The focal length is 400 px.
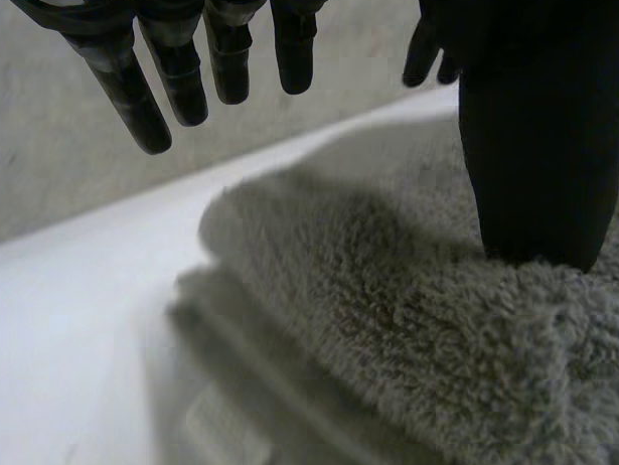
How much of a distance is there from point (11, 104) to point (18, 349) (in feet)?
1.156

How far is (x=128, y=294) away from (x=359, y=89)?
579 millimetres

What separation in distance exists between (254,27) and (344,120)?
23.2 cm

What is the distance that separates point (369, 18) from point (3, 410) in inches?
30.83

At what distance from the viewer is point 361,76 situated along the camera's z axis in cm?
76.7

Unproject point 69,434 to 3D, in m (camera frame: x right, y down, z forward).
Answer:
(-0.167, 0.141, 0.270)

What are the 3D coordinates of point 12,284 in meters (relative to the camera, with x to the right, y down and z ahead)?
(-0.338, 0.059, 0.444)

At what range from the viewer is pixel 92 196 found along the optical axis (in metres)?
0.590

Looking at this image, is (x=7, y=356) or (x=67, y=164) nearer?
(x=7, y=356)

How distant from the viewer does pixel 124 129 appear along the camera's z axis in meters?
0.593

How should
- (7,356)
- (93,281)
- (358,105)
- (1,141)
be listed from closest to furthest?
1. (7,356)
2. (93,281)
3. (1,141)
4. (358,105)

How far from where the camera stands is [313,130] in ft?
2.434

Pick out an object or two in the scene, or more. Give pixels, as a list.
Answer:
- towel (407, 325)

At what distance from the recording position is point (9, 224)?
1.795 ft

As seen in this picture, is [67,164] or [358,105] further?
[358,105]

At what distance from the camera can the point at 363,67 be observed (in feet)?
2.508

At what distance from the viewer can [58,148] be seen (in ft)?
1.825

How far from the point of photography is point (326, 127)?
75.5cm
